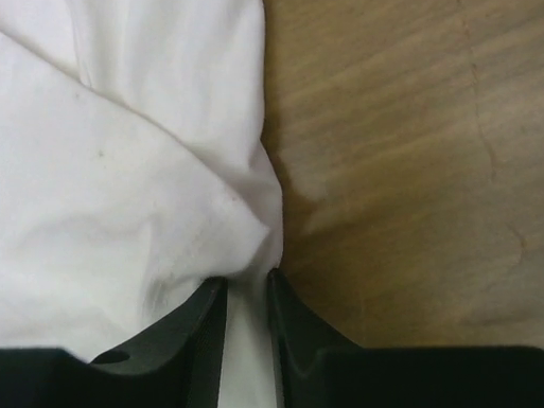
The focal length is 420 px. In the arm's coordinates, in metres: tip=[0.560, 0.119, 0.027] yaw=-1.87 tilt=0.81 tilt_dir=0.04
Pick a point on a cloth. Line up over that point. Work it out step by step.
Cloth: at (98, 178)
Going straight down, the gripper lands at: (247, 277)
Gap right in the image ≈ -0.061 m
Gap up in the image ≈ 0.036 m
Image right, in the arm's axes = (cos(yaw), sin(yaw)) = (cos(-1.87), sin(-1.87)) = (-0.295, -0.956)
Image up, in the arm's axes = (-sin(yaw), cos(yaw)) = (0.956, -0.295)
Move = gap right × image right + gap up × image up = -0.061 × (-0.295, -0.956) + 0.036 × (0.956, -0.295) = (0.052, 0.048) m
New position = tip + move = (0.560, 0.119) + (0.052, 0.048) = (0.612, 0.167) m
Distance to move = √(0.052² + 0.048²) = 0.071 m
Lined up to begin with (within 0.02 m)? 0.071 ≥ 0.02, so no
